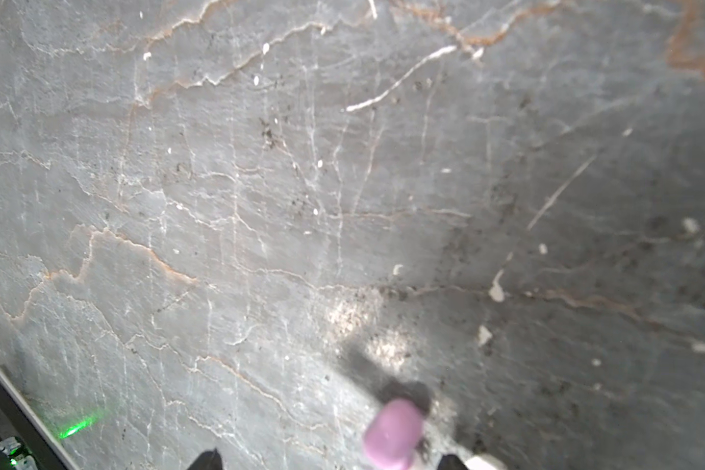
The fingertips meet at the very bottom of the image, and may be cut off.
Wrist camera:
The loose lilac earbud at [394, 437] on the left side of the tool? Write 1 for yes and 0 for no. 0
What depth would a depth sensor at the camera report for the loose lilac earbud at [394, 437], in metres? Its depth is about 0.11 m.
